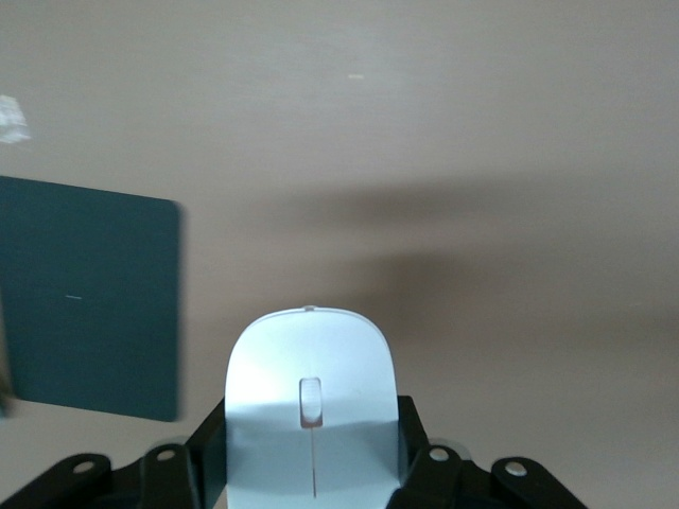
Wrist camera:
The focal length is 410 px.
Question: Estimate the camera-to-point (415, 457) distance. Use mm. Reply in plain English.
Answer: I'd estimate 114 millimeters.

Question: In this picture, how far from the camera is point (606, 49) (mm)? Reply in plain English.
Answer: The depth is 269 millimeters.

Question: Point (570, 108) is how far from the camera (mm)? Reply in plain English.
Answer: Somewhere near 282 millimeters.

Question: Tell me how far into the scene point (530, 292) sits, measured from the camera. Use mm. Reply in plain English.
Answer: About 327 millimeters from the camera.

